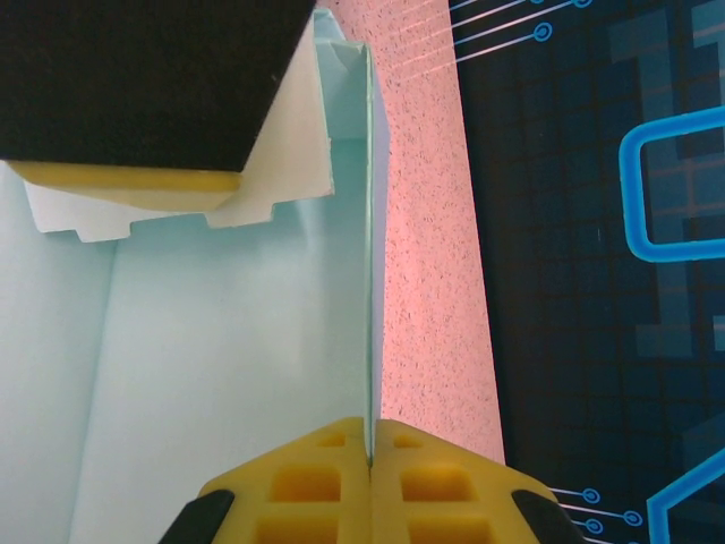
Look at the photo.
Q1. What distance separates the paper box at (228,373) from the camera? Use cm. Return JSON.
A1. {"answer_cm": 14}

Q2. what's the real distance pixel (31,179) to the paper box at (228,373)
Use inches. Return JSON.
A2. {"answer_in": 3}

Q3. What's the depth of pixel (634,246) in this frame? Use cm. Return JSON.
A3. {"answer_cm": 44}

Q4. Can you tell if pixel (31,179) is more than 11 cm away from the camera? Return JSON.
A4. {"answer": false}

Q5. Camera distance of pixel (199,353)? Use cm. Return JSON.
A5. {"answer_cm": 14}

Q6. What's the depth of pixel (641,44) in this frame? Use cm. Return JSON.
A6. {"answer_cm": 41}

